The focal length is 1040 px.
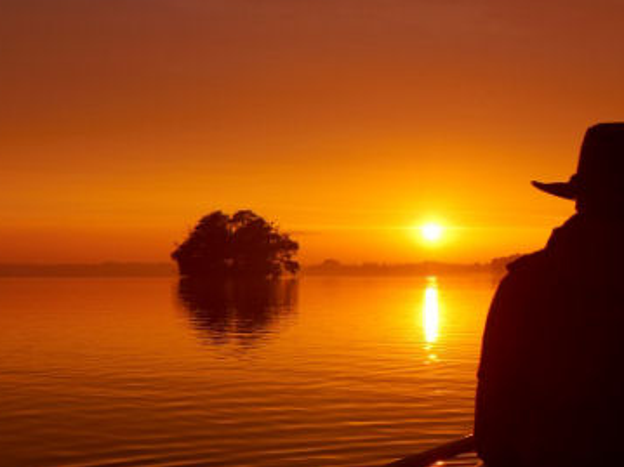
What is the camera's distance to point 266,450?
1324 cm

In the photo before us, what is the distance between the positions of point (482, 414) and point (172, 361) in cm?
2204

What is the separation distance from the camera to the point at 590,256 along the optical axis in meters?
4.33

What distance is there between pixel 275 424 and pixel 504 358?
36.6ft

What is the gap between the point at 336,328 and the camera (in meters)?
42.1

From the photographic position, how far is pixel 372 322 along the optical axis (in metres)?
49.0

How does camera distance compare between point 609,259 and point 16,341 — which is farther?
point 16,341

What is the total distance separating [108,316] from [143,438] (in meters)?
40.8

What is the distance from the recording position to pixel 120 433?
48.2 ft

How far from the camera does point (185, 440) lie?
14060 mm

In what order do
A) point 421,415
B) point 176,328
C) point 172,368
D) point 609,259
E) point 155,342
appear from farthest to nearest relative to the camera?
point 176,328 > point 155,342 > point 172,368 > point 421,415 > point 609,259

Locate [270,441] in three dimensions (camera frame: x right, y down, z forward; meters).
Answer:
(-0.54, 2.79, 13.88)

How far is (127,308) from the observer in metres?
67.9

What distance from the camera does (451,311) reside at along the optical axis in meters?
66.0

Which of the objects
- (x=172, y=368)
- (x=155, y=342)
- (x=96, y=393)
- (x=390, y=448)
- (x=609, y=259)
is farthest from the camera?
(x=155, y=342)

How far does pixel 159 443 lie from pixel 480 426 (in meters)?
9.48

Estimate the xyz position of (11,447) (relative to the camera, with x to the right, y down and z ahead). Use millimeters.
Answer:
(-3830, 2760, 13695)

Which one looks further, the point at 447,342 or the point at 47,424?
the point at 447,342

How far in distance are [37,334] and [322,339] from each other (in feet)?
35.5

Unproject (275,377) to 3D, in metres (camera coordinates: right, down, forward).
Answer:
(-0.75, 3.07, 22.10)

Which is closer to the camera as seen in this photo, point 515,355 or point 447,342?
point 515,355

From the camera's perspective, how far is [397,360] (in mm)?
26906

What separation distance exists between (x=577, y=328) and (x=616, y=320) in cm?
17
